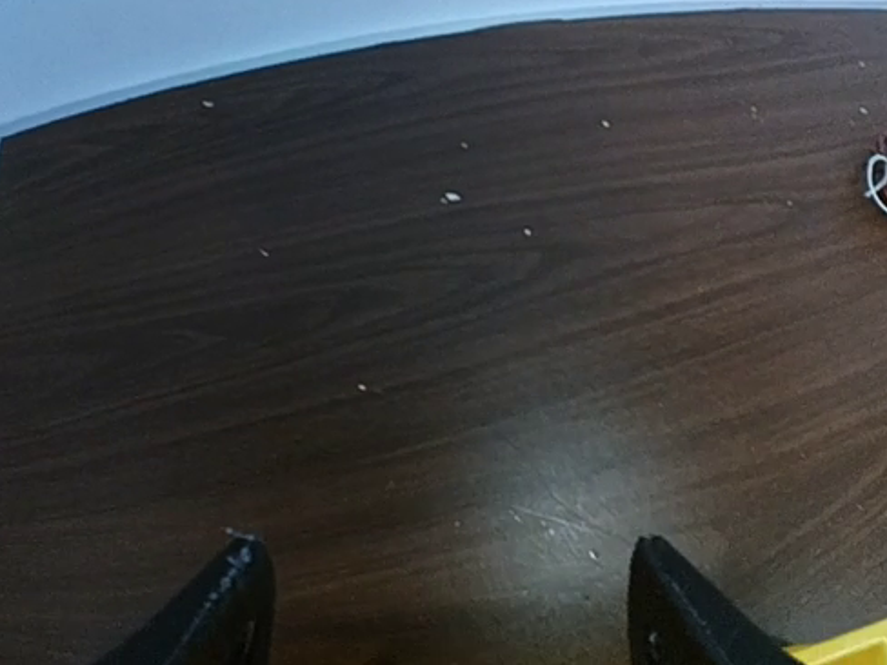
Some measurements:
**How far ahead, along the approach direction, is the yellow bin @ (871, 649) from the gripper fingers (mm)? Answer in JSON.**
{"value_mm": 35}

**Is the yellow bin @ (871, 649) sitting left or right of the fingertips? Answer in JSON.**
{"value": "right"}

